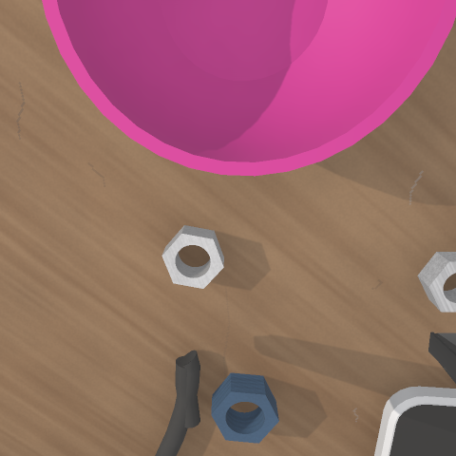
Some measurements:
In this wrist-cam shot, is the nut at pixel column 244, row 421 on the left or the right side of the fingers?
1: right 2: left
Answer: 1: right
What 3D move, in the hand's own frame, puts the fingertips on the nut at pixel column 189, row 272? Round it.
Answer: Left by 0.01 m, then up by 0.01 m, then forward by 0.03 m.
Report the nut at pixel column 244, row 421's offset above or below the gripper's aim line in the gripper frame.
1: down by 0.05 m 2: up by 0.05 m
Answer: 1: down by 0.05 m
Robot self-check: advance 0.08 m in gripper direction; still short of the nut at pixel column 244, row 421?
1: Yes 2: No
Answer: 2: No
